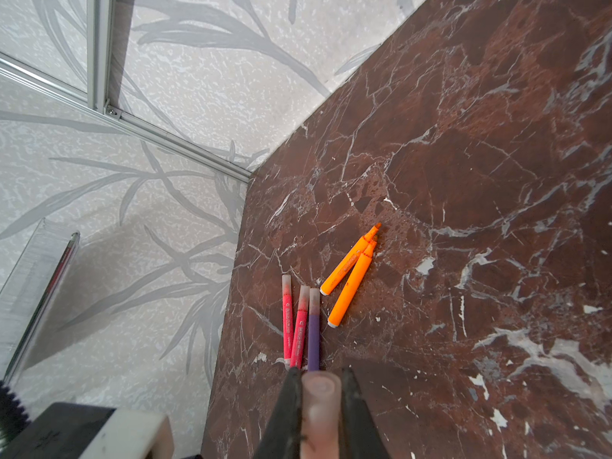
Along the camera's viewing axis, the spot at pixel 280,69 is 21.2 in out.
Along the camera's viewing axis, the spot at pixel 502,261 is 8.1 in out.
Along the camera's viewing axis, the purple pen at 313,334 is 13.9 in out.
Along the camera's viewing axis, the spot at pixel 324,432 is 3.0 in out.
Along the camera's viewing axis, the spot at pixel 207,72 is 22.0 in out.
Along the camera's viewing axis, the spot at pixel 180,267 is 27.2 in out.
